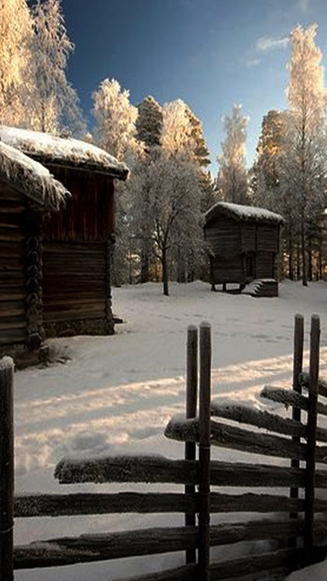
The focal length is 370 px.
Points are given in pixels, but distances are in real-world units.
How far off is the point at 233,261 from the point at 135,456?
26.1 m

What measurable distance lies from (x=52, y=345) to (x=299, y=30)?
33.6m

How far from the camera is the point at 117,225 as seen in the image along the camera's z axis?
2768cm

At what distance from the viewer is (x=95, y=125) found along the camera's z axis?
28.7 metres

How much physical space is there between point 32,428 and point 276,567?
3.51 metres

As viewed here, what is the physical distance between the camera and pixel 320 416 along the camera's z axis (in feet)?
19.6

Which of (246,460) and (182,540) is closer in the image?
(182,540)

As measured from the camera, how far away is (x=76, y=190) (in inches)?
481

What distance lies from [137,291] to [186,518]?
2407 centimetres

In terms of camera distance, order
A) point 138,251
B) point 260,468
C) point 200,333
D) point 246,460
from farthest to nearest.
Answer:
1. point 138,251
2. point 246,460
3. point 260,468
4. point 200,333

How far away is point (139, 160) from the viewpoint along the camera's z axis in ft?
93.9

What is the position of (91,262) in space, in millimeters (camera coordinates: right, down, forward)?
(-2517, -1030, 12880)

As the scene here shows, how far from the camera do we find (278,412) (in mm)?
5949

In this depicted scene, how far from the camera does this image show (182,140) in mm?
32104

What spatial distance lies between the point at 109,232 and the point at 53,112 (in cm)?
1033

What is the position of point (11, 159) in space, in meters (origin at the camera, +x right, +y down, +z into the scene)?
(-3.29, -2.88, 7.83)

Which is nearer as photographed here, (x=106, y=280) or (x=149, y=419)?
(x=149, y=419)

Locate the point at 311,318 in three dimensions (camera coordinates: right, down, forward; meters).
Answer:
(1.22, 0.21, 3.10)

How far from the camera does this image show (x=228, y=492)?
4.03 meters

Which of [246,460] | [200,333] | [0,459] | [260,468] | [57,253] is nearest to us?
[0,459]

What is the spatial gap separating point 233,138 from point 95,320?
1434 inches

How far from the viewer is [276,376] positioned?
7.53 metres

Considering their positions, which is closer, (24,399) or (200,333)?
(200,333)
